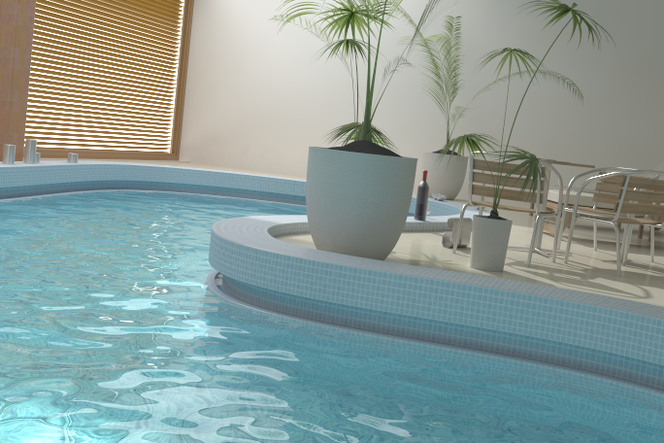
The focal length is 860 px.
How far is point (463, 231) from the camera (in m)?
6.420
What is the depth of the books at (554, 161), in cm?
657.1
